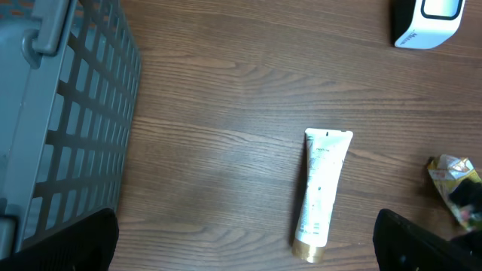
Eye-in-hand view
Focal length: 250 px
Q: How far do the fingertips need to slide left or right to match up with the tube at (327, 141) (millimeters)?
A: right: 139
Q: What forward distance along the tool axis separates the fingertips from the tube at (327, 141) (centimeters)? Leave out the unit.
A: 28.5
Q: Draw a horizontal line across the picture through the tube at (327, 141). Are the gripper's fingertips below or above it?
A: below
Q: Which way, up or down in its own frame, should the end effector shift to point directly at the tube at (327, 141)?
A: down
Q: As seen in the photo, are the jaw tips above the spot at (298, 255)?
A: yes
